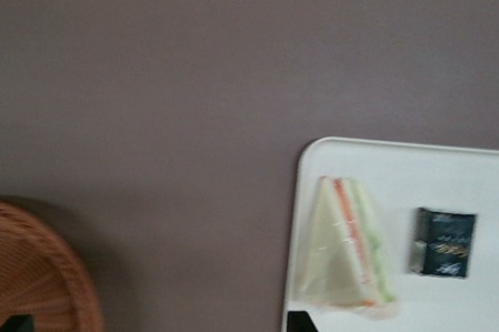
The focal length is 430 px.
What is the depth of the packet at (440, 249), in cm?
47.8
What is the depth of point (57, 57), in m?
0.47
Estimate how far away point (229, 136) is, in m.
0.48
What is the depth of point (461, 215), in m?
0.47
